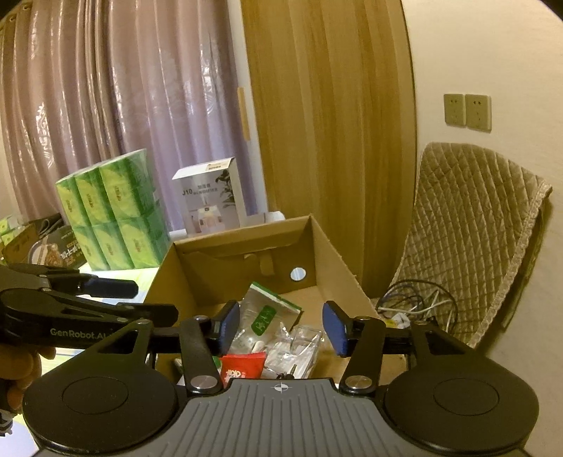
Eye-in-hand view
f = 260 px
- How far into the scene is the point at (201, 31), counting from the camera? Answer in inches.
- Depth: 41.8 in.
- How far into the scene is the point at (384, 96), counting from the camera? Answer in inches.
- Depth: 25.7 in.
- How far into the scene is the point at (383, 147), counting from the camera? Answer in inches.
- Depth: 28.5 in.
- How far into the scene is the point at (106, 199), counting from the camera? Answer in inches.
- Depth: 18.9 in.
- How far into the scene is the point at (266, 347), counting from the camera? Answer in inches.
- Depth: 11.1 in.
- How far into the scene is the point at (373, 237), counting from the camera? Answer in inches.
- Depth: 34.1 in.
